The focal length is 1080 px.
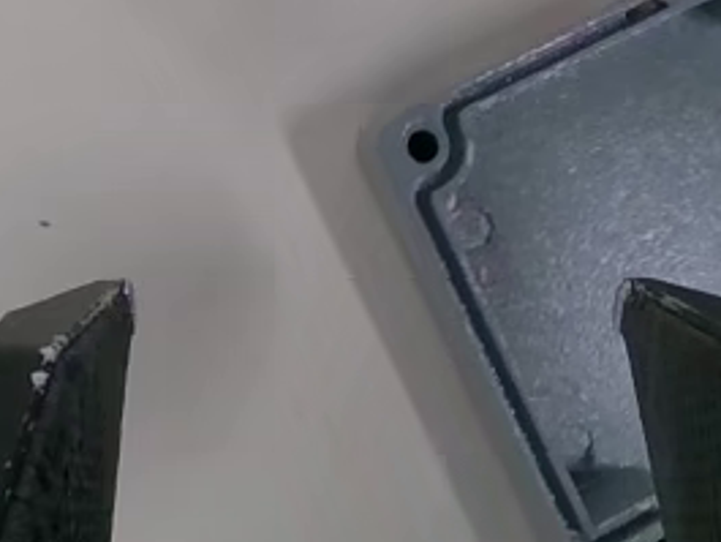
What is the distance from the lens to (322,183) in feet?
0.438

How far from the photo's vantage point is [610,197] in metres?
0.141

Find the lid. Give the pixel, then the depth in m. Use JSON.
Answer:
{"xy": [708, 235], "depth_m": 0.147}

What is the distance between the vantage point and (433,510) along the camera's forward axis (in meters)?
0.135

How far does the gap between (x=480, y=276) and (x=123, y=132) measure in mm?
48

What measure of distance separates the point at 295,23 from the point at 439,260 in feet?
0.112

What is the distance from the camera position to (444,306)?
13.4cm

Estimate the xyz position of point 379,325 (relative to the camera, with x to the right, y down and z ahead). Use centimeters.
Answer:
(0.2, 0.7, 13.5)

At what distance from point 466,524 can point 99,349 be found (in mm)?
68

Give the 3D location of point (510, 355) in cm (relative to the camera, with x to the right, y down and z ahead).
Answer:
(1.9, 1.0, 13.7)

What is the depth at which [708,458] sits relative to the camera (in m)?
0.084

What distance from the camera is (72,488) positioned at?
0.238 feet

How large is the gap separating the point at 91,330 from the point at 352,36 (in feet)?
0.214

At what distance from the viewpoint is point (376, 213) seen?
13.5 centimetres

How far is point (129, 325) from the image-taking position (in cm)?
9.6
